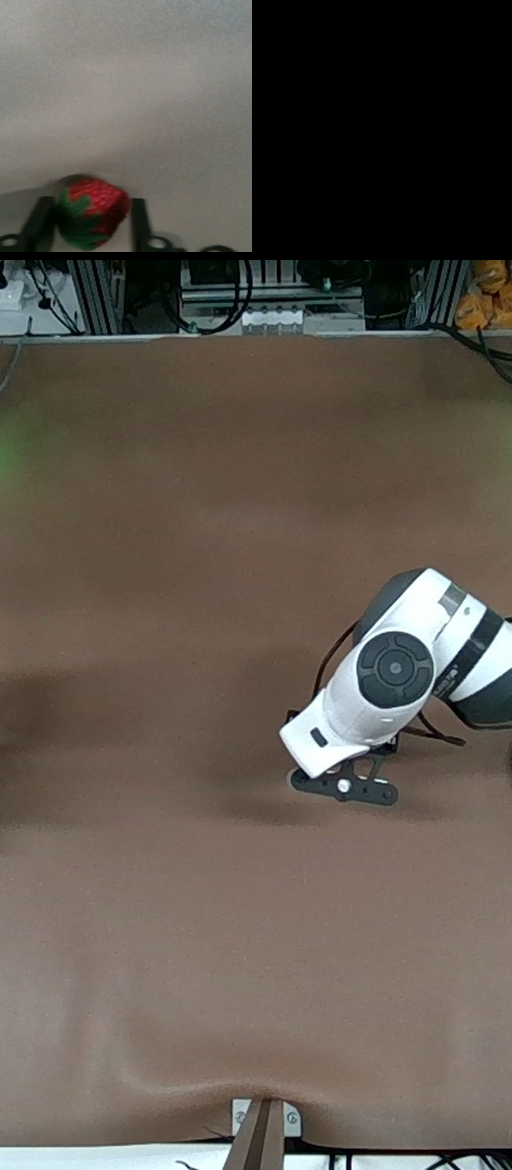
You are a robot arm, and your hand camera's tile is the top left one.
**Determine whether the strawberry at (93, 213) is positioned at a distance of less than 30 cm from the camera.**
Yes.

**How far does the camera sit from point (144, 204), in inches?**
6.1 in.

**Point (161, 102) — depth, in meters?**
0.162 m.

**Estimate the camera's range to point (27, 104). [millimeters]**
152 mm.

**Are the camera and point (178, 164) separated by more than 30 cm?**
No.

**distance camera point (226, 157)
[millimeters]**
175 mm.

